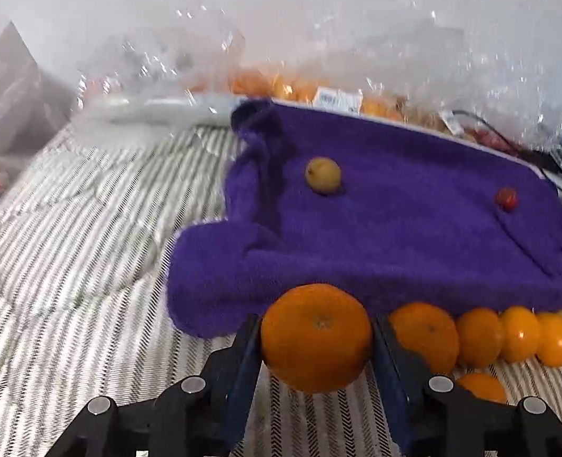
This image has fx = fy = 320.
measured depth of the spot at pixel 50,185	22.4 cm
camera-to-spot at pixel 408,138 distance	30.8 cm
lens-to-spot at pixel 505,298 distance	15.1 cm
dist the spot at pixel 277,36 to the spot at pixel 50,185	34.2 cm
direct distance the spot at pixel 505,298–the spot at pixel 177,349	18.0 cm
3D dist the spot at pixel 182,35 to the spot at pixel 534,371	40.9 cm
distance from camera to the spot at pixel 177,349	14.1 cm
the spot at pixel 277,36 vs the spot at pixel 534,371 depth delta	25.4 cm
